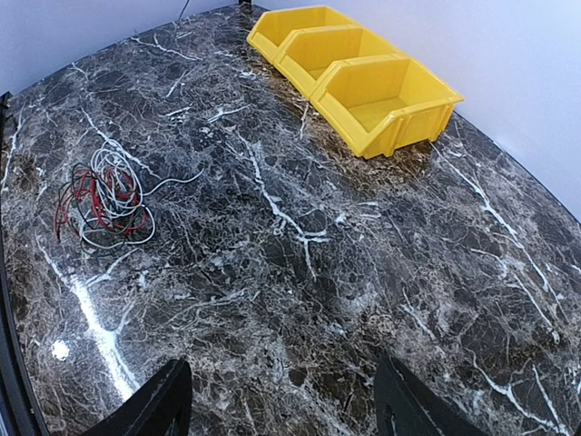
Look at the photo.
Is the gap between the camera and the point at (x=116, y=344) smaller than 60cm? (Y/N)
Y.

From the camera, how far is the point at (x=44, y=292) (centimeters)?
27.0cm.

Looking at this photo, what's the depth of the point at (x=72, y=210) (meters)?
0.332m.

